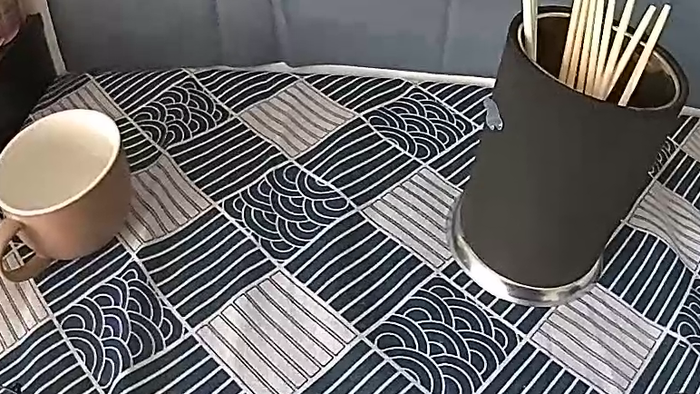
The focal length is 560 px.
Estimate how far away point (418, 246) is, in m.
0.392
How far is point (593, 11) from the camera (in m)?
0.314
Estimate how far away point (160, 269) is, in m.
0.348
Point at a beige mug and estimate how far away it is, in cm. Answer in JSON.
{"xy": [61, 186], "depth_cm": 34.2}
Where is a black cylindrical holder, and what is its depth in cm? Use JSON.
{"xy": [564, 161], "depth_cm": 28.8}
